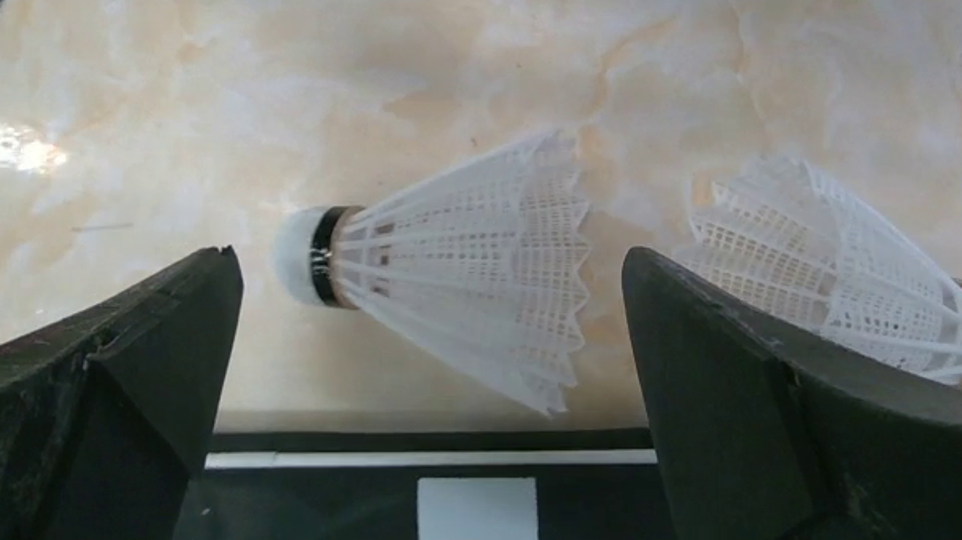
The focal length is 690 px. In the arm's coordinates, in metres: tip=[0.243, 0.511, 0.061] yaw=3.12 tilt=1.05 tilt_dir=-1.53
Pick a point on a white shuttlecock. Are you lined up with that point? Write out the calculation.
White shuttlecock: at (798, 248)
Going straight down, the gripper lands at: (429, 269)
Gap right in the image: about 0.092 m
Gap up in the image: about 0.006 m
Image right, in the arm's axes = (cos(yaw), sin(yaw)) = (cos(3.12), sin(3.12)) = (-1.000, 0.022)
Image up, in the arm's axes = (-sin(yaw), cos(yaw)) = (-0.022, -1.000)
Move = gap right * image right + gap up * image up = 0.092 * (-1.000, 0.022) + 0.006 * (-0.022, -1.000) = (-0.092, -0.004) m
New position = tip + move = (0.243, 0.511) + (-0.092, -0.004) = (0.151, 0.507) m
Distance to move = sqrt((-0.092)^2 + (-0.004)^2) = 0.092 m
Lined up (within 0.02 m)? 0.092 >= 0.02, so no
